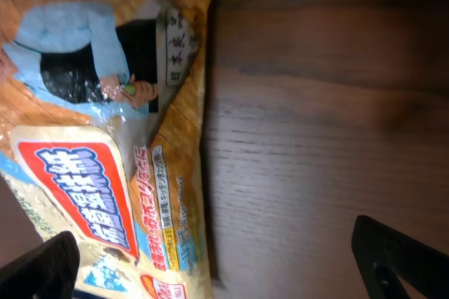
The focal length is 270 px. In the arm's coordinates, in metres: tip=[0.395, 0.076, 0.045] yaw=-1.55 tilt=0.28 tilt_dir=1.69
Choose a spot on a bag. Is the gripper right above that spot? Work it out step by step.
Bag: pixel (78, 74)
Where the gripper would land: (237, 166)
Error right in the picture: about -0.052 m
Error up in the picture: about 0.054 m
Picture right, in the arm's axes = (cos(yaw), sin(yaw)) = (cos(-1.55), sin(-1.55)) = (0.021, -1.000)
Picture up, in the arm's axes = (-sin(yaw), cos(yaw)) = (1.000, 0.021)
Move = error right * picture right + error up * picture up = -0.052 * (0.021, -1.000) + 0.054 * (1.000, 0.021) = (0.053, 0.053) m
New position = tip + move = (0.395, 0.076) + (0.053, 0.053) = (0.448, 0.129) m
Distance to move = sqrt(0.053^2 + 0.053^2) = 0.075 m
Lined up (within 0.02 m)? 0.075 >= 0.02, so no
